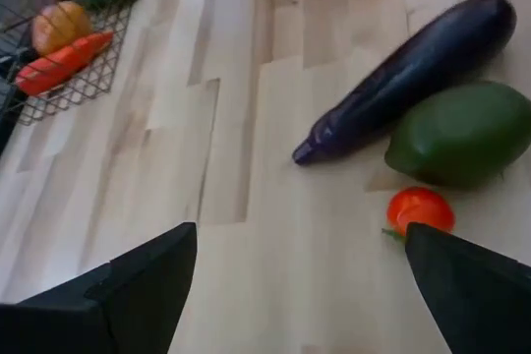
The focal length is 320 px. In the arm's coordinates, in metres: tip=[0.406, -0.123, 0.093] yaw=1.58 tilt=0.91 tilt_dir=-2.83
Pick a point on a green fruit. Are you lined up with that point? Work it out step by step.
Green fruit: pixel (464, 133)
Where the gripper would land, going straight down: (352, 286)
Gap right in the picture ≈ 0.070 m
Gap up in the picture ≈ 0.058 m
Picture right, in the arm's axes = (cos(yaw), sin(yaw)) = (cos(1.58), sin(1.58)) = (-0.009, 1.000)
Picture up, in the arm's axes = (-sin(yaw), cos(yaw)) = (-1.000, -0.009)
Move = gap right × picture right + gap up × picture up = 0.070 × (-0.009, 1.000) + 0.058 × (-1.000, -0.009) = (-0.059, 0.069) m
Target = tip + move = (0.406, -0.123) + (-0.059, 0.069) = (0.347, -0.054) m
Length of the move = √((-0.059)² + 0.069²) = 0.091 m
Lined up (within 0.02 m)? 0.091 ≥ 0.02, so no
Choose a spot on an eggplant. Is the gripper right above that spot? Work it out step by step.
Eggplant: pixel (442, 55)
Where the gripper would land, going straight down: (352, 286)
Gap right in the picture ≈ 0.076 m
Gap up in the picture ≈ 0.120 m
Picture right, in the arm's axes = (cos(yaw), sin(yaw)) = (cos(1.58), sin(1.58)) = (-0.009, 1.000)
Picture up, in the arm's axes = (-sin(yaw), cos(yaw)) = (-1.000, -0.009)
Move = gap right × picture right + gap up × picture up = 0.076 × (-0.009, 1.000) + 0.120 × (-1.000, -0.009) = (-0.121, 0.075) m
Target = tip + move = (0.406, -0.123) + (-0.121, 0.075) = (0.285, -0.048) m
Length of the move = √((-0.121)² + 0.075²) = 0.142 m
Lined up (within 0.02 m)? 0.142 ≥ 0.02, so no
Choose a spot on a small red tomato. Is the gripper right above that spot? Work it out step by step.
Small red tomato: pixel (419, 206)
Where the gripper would land, going straight down: (352, 286)
Gap right in the picture ≈ 0.043 m
Gap up in the picture ≈ 0.032 m
Picture right, in the arm's axes = (cos(yaw), sin(yaw)) = (cos(1.58), sin(1.58)) = (-0.009, 1.000)
Picture up, in the arm's axes = (-sin(yaw), cos(yaw)) = (-1.000, -0.009)
Move = gap right × picture right + gap up × picture up = 0.043 × (-0.009, 1.000) + 0.032 × (-1.000, -0.009) = (-0.032, 0.043) m
Target = tip + move = (0.406, -0.123) + (-0.032, 0.043) = (0.374, -0.080) m
Length of the move = √((-0.032)² + 0.043²) = 0.054 m
Lined up (within 0.02 m)? 0.054 ≥ 0.02, so no
